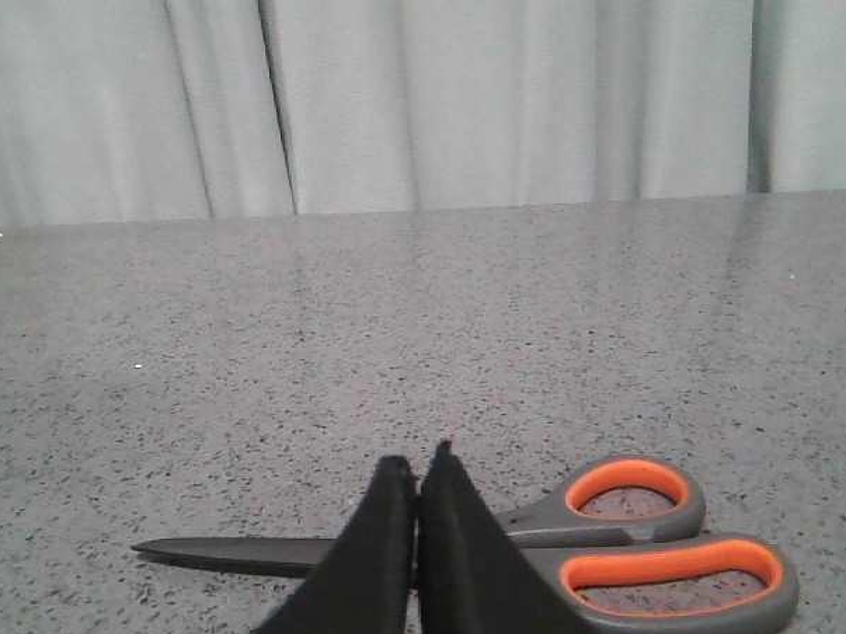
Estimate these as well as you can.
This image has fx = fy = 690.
<question>Quick check: fingertips to the scissors at [629, 546], along the approach axis, how far? Report lengths in centimeters.</question>
<answer>approximately 7.5 centimetres</answer>
<question>How big is the sideways gap from the hand to the scissors at [629, 546], and which way? Report lengths in centimeters.</question>
<answer>6.5 centimetres to the right</answer>
<question>Before grasping, in my camera's picture, do I need to go up or down to point straight at the scissors at [629, 546]?</question>
<answer>down</answer>
